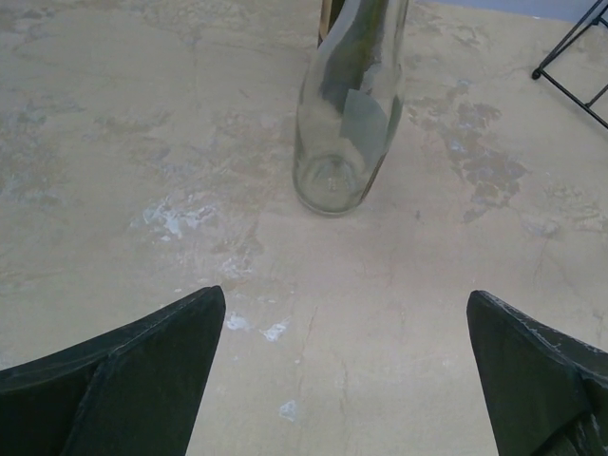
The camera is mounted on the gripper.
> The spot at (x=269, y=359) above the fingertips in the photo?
no
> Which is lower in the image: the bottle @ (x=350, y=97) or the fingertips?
the fingertips
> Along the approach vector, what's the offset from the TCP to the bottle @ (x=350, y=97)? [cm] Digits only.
17.0
